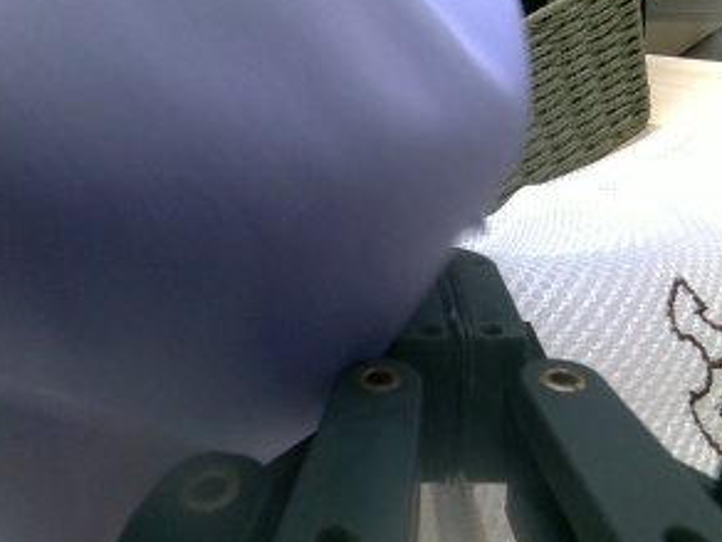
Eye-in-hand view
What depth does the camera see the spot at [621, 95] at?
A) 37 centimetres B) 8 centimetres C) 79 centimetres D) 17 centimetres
A)

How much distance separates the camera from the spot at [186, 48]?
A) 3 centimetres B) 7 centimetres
B)

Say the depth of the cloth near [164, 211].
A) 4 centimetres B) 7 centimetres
B)

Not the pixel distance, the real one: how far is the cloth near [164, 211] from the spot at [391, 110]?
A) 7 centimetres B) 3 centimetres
B)

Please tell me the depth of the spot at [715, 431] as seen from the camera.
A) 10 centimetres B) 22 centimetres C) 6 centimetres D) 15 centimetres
D)

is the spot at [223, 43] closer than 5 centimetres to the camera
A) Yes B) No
B)

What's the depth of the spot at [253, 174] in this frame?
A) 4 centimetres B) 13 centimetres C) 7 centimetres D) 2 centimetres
C)

